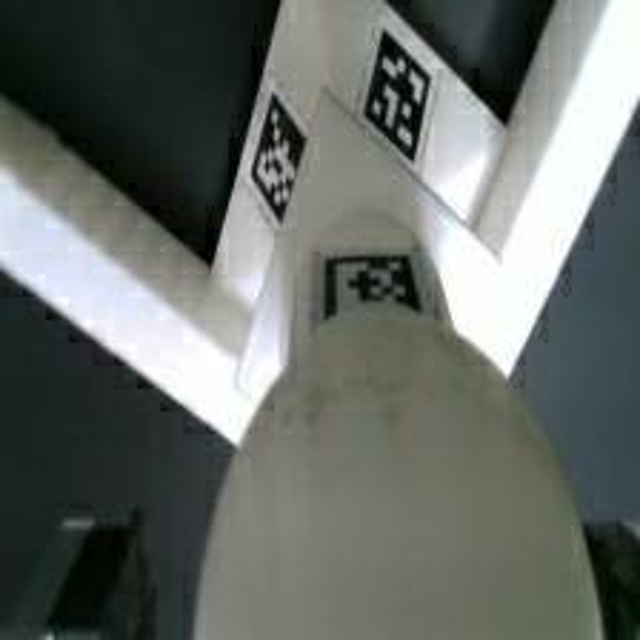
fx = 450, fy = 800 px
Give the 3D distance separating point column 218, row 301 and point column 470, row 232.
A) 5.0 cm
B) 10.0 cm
B) 10.0 cm
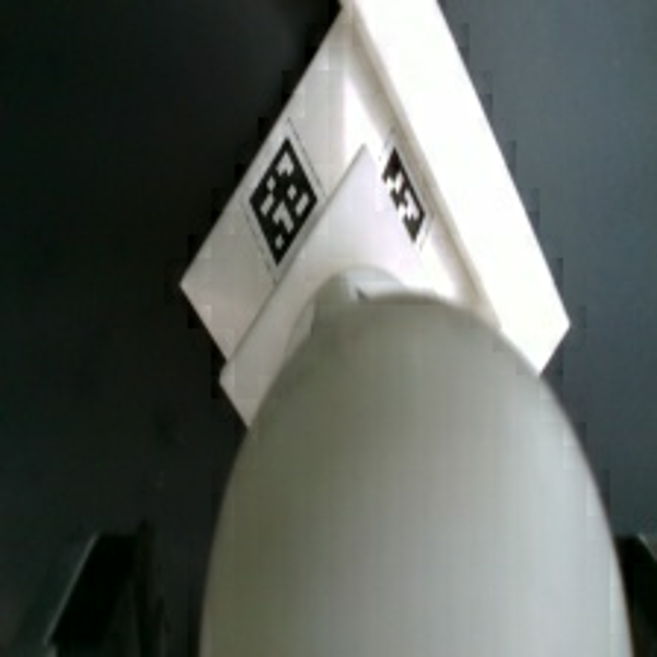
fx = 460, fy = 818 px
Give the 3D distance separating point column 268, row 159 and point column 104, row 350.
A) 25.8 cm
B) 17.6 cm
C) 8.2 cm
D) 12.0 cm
C) 8.2 cm
